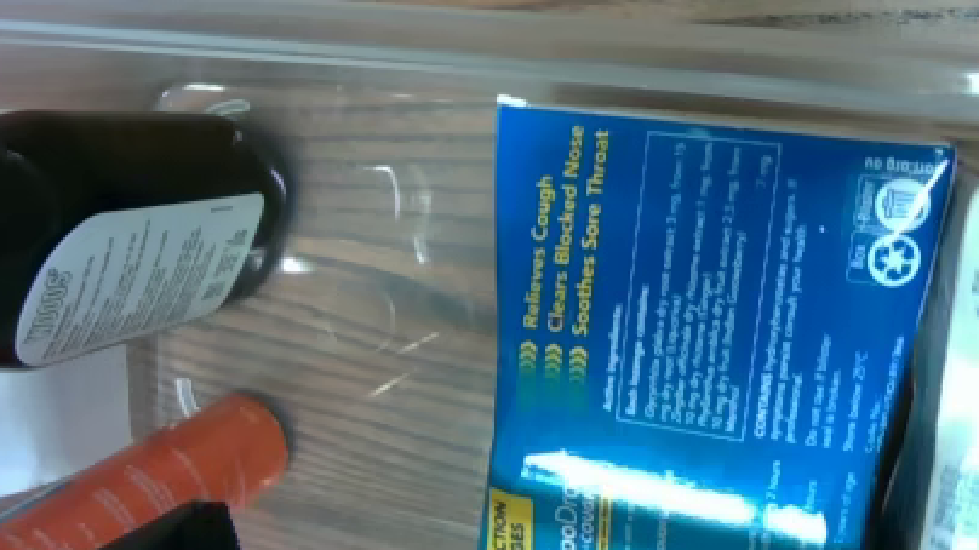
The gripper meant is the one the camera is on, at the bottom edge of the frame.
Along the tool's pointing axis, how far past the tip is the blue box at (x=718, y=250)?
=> 2.2 inches.
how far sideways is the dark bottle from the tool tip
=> Left by 3.8 inches.
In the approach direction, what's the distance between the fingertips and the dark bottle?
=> 2.1 inches.
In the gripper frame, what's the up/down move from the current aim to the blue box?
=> Up by 0.6 inches.
